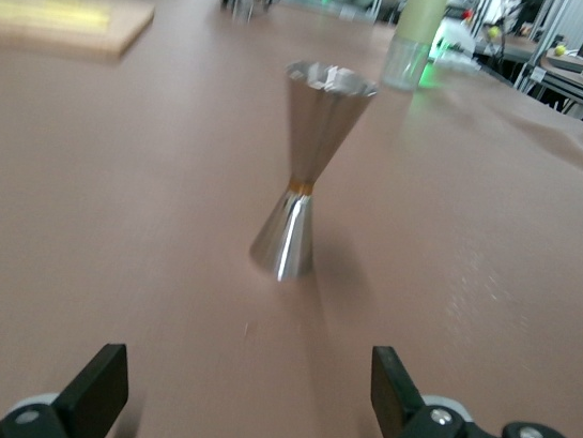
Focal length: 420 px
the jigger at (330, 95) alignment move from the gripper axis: Right by 3.4 centimetres and up by 10.5 centimetres.
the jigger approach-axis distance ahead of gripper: 3.2 centimetres.
